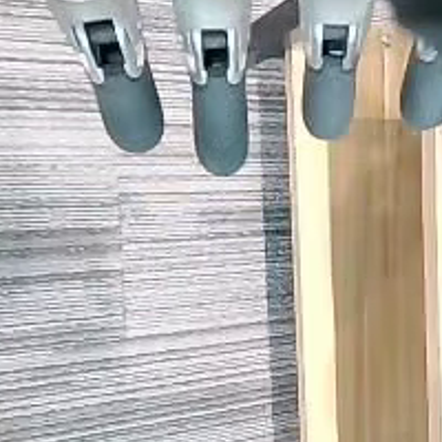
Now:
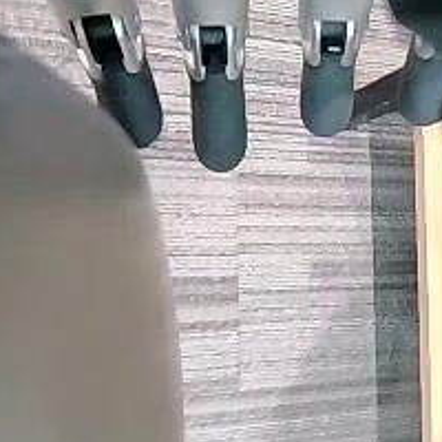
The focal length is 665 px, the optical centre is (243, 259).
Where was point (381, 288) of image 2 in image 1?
[272, 234]
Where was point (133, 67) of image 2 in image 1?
on the gripper
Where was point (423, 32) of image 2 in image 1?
on the gripper
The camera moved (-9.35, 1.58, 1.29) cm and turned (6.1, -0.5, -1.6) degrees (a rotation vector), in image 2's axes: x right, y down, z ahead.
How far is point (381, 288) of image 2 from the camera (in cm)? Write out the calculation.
Same point in image 1: (272, 234)
Lens distortion: small
Without the rotation = (272, 234) rotated by (-6.1, 0.5, 1.6) degrees = (278, 306)
Shift in x = 278 - 381 = -103 px
Pixels from centre = 278 - 243 = 35 px
Depth = (focal length * move right - pixels from centre * move ahead) / shift = (665 * (-9.35) - 35 * 1.29) / (-103) = (-6217.75 - 45.15) / (-103) = -6262.9 / (-103) = 60.8 cm
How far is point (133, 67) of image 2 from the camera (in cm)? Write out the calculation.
Same point in image 1: it moves with the camera, so can't triangulate
Depth: about 13.6 cm
